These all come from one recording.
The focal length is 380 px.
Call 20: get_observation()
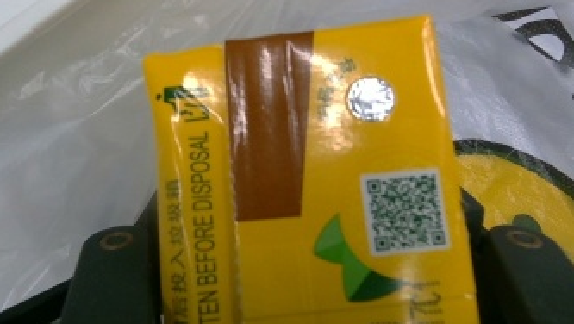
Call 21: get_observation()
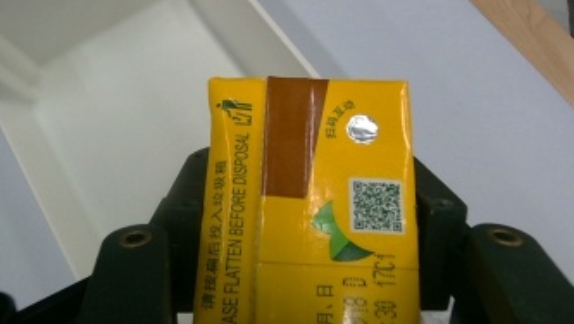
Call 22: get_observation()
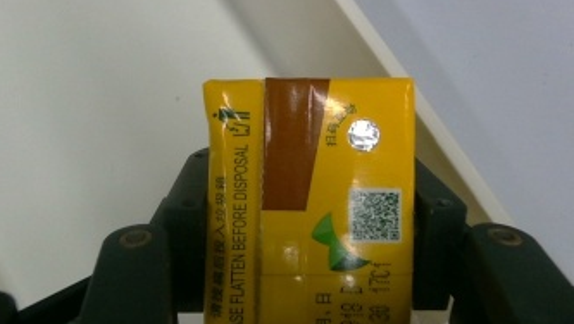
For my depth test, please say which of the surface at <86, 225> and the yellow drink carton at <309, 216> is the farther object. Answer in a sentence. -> Between the surface at <86, 225> and the yellow drink carton at <309, 216>, the more distant from the lens is the surface at <86, 225>.
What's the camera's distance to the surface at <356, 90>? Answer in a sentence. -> The distance between the camera and the surface at <356, 90> comes out to 3.0 inches.
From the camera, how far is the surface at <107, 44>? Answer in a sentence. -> From where the picture was taken, the surface at <107, 44> is about 7.7 inches away.
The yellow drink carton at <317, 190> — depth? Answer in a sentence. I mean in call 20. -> The distance between the camera and the yellow drink carton at <317, 190> comes out to 2.6 inches.
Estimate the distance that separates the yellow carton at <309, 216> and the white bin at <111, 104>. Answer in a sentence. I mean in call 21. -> Between the yellow carton at <309, 216> and the white bin at <111, 104>, the distance is 11.7 inches.
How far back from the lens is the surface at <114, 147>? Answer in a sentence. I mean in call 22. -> The distance from the camera to the surface at <114, 147> is 7.5 inches.
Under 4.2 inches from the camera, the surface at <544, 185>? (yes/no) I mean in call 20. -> no
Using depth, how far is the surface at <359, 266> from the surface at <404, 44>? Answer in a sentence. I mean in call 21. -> The estimated distance from the surface at <404, 44> to the surface at <359, 266> is 12.2 inches.
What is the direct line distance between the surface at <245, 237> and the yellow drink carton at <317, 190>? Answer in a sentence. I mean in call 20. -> Between the surface at <245, 237> and the yellow drink carton at <317, 190>, the distance is 0.6 inches.
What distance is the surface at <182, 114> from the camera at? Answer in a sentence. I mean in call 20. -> In camera coordinates, the surface at <182, 114> has a depth of 2.7 inches.
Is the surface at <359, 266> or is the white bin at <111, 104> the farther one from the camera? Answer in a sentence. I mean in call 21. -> For the surface at <359, 266> versus the white bin at <111, 104>, the deeper object is the white bin at <111, 104>.
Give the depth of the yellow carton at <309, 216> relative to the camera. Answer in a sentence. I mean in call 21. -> The estimated depth of the yellow carton at <309, 216> from the camera is 2.9 inches.
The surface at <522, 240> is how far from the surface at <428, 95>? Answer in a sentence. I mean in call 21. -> distance from the surface at <428, 95> to the surface at <522, 240> is roughly 10.8 inches
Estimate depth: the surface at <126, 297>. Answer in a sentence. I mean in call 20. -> The camera is separated from the surface at <126, 297> by 2.4 inches.
